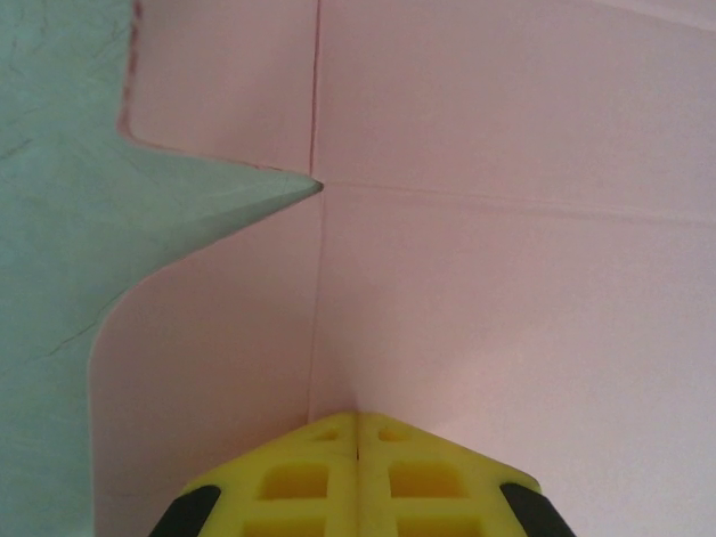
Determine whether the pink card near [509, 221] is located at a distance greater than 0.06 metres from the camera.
Yes
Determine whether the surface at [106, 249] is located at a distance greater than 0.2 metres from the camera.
No
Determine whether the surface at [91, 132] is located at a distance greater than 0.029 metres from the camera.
Yes
